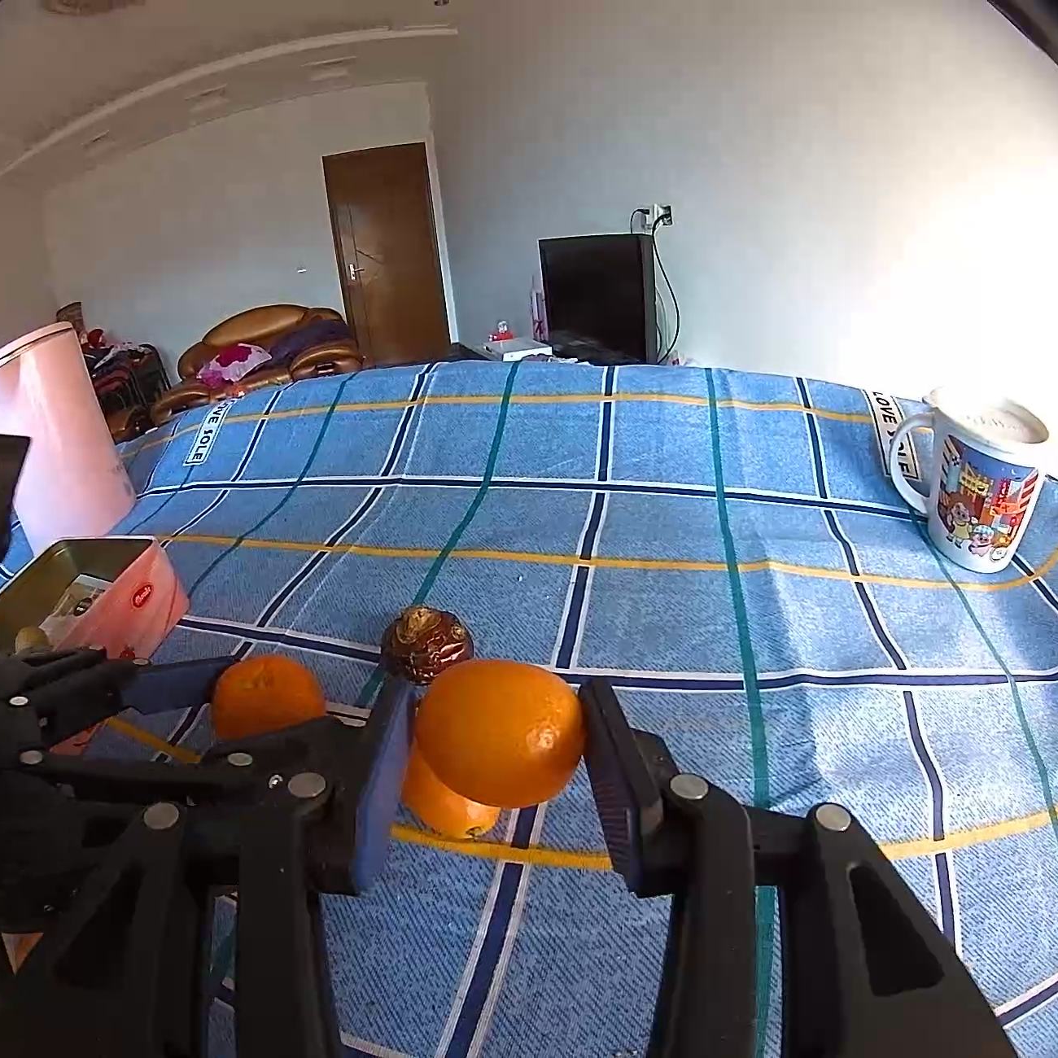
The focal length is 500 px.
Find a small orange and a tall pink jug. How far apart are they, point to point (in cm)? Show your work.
Small orange: pixel (497, 729), depth ≈ 10.0 cm
Tall pink jug: pixel (77, 475), depth ≈ 34.4 cm
Difference in the image plane ≈ 40.7 cm
Depth difference = 34.4 - 10.0 = 24.4 cm
Distance = √(difference in the image plane² + depth difference²) = √(40.7² + 24.4²) = 47.5 cm
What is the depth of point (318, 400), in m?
0.41
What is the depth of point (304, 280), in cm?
347.8
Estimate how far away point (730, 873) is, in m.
0.05
